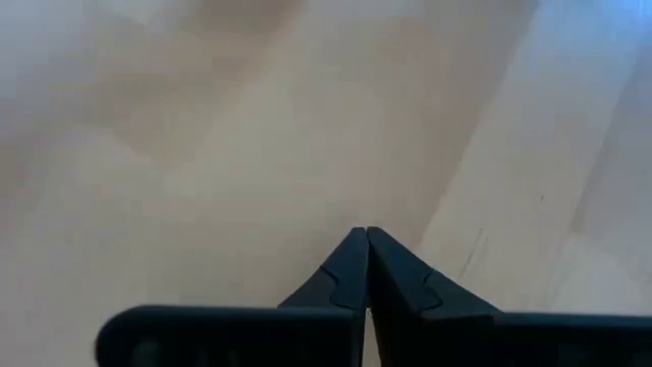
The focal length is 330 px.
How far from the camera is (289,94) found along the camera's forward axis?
13.7 centimetres

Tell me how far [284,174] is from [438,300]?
0.261 ft

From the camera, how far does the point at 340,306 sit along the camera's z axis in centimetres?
5.9

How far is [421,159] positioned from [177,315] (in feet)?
0.367

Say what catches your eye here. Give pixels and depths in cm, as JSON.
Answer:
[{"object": "table", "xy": [351, 168], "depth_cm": 12.9}]

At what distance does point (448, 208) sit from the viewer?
4.95 inches

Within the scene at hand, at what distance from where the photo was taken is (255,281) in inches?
4.51

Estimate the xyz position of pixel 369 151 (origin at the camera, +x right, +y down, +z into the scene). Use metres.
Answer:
(0.016, -0.014, 0.131)

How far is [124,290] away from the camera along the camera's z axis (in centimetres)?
11.2

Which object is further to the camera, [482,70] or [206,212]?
[482,70]

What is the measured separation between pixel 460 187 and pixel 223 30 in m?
0.121

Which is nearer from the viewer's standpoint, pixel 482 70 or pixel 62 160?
pixel 62 160

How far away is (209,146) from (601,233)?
156 millimetres

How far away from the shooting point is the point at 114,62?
0.137 m

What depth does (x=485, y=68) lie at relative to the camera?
0.477 feet

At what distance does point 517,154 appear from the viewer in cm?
13.4

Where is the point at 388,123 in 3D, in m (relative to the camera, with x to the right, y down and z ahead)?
(0.024, -0.026, 0.135)
